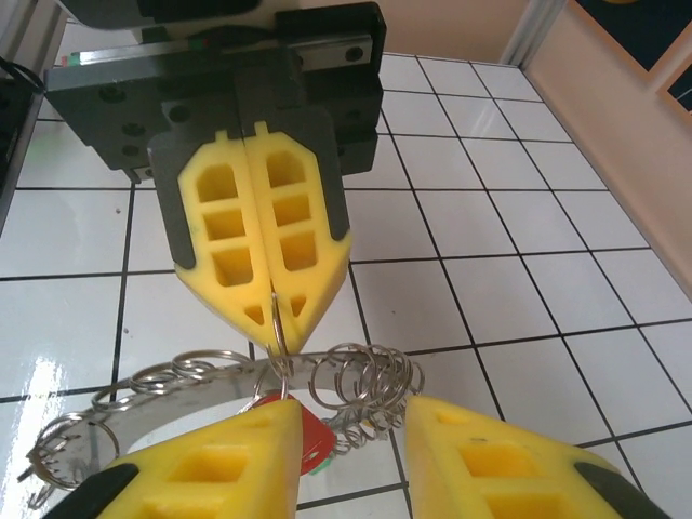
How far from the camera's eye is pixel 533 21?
732 millimetres

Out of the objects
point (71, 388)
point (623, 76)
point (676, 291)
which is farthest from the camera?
point (623, 76)

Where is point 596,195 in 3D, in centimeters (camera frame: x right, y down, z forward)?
(33.9, -9.3, 57.3)

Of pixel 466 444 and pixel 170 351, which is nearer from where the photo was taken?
pixel 466 444

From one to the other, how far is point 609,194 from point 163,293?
57.4 centimetres

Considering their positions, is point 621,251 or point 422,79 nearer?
point 621,251

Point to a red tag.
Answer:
[316,441]

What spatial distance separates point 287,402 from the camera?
8.6cm

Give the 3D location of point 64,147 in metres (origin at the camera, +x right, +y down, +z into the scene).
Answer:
(-0.284, -0.117, 0.426)

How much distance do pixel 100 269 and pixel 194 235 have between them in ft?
0.961

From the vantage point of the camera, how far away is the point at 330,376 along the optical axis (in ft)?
0.427

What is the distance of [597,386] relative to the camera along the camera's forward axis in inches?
15.55

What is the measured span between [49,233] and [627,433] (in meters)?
0.537

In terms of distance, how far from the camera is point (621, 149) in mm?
617

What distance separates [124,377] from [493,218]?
0.409 metres

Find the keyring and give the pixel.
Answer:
(195, 378)

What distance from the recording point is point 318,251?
121 millimetres

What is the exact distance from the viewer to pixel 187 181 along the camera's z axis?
0.116 meters

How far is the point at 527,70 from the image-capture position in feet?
2.546
